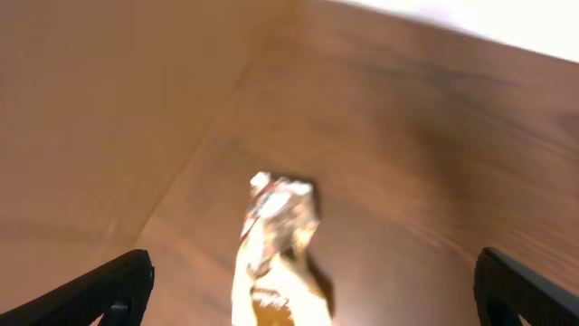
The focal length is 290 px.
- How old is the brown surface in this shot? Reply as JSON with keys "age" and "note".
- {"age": null, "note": "can't tell the surface's age from a photo"}
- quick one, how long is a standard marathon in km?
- A marathon is about 42.2 km long.
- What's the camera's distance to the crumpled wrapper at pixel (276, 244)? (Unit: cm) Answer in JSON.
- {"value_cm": 43.4}
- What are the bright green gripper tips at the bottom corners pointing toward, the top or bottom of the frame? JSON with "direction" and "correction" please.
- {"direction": "top", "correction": "the gripper tips are black, not bright green"}
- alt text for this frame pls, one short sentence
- Blurry wrist-camera view of a crumpled, shiny pale item on a brown surface, with dark gripper tips at the bottom corners.
